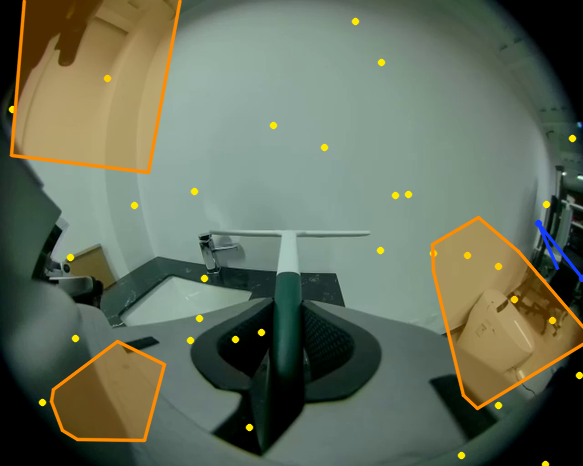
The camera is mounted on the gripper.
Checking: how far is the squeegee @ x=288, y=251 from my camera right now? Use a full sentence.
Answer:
The squeegee @ x=288, y=251 is at a depth of 127 mm.
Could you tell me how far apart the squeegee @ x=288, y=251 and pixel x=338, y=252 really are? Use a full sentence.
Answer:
Taking depth into account, the squeegee @ x=288, y=251 and pixel x=338, y=252 are 385 mm apart.
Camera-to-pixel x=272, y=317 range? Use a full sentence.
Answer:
The distance from the camera to pixel x=272, y=317 is 93 mm.
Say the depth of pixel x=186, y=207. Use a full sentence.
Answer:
The camera's distance to pixel x=186, y=207 comes out to 508 mm.
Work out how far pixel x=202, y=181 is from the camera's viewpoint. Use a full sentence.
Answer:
Relative to the camera, pixel x=202, y=181 sits at a depth of 464 mm.
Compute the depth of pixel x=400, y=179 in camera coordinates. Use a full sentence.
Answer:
Pixel x=400, y=179 sits 364 mm from the camera.
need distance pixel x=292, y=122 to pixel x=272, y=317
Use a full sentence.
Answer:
Measured in 3D, the distance from pixel x=292, y=122 to pixel x=272, y=317 is 488 mm.
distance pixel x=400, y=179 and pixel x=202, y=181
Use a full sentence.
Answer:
The estimated distance from pixel x=202, y=181 to pixel x=400, y=179 is 706 mm.
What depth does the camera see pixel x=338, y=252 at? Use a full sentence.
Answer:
From the look of it, pixel x=338, y=252 is 467 mm from the camera.
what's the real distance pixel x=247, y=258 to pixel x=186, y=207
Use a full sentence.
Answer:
The straight-line distance between pixel x=247, y=258 and pixel x=186, y=207 is 349 mm.
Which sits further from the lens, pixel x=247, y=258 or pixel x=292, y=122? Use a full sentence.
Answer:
Of the pair pixel x=292, y=122 and pixel x=247, y=258, the one farther out is pixel x=247, y=258.
